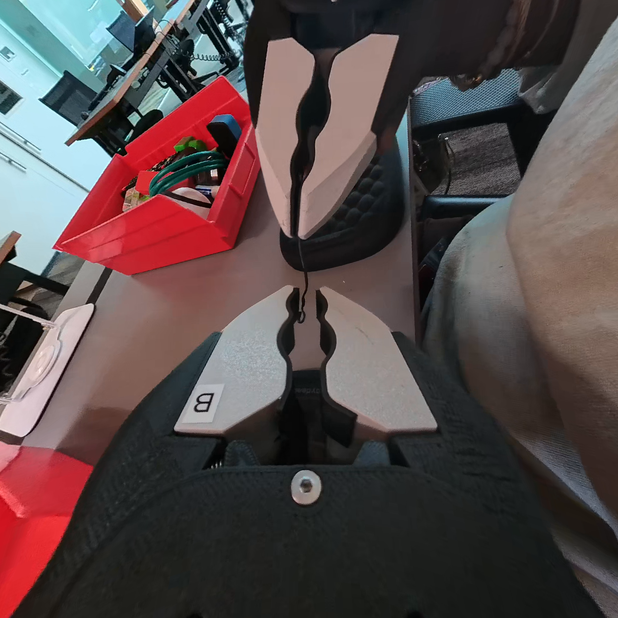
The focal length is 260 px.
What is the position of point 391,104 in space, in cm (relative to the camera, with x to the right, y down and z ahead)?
(3.6, -8.8, 11.2)

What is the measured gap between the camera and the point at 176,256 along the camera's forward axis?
0.37m

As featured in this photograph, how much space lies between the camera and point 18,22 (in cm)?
346.5

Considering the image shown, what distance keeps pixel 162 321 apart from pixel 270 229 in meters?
0.19

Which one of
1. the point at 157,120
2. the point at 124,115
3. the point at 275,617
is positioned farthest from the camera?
the point at 157,120

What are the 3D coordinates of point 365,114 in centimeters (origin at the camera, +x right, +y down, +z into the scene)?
(2.5, -8.6, 11.5)

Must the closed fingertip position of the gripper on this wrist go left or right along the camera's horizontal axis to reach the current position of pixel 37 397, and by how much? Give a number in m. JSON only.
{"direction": "left", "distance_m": 0.446}

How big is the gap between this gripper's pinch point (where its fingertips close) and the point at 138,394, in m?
0.28

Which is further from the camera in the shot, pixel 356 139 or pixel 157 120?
pixel 157 120

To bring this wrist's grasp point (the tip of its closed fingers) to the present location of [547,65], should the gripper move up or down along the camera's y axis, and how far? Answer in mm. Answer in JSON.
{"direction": "up", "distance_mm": 190}

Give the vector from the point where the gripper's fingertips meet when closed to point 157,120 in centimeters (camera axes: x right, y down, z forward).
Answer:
(-141.6, -175.3, 228.1)

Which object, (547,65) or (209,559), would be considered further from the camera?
(547,65)

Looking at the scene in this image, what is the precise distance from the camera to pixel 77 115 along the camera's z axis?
2.28 metres

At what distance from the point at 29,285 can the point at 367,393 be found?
17.187 feet

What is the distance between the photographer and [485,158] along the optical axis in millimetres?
1046

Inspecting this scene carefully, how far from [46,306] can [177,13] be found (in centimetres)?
336.2

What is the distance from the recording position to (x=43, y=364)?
45.3 centimetres

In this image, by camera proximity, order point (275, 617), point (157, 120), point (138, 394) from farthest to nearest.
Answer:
point (157, 120) > point (138, 394) > point (275, 617)

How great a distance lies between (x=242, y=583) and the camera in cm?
3.9

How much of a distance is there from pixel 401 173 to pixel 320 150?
15.4cm

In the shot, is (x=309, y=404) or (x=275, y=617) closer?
(x=275, y=617)

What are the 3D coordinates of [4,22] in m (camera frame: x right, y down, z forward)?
(-4.086, -3.844, 3.477)

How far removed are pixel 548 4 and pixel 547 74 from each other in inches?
2.29

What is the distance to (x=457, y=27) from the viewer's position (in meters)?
0.18

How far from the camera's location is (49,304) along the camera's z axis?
3.03m

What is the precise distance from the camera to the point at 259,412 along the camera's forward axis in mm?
67

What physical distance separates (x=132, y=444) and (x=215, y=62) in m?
5.15
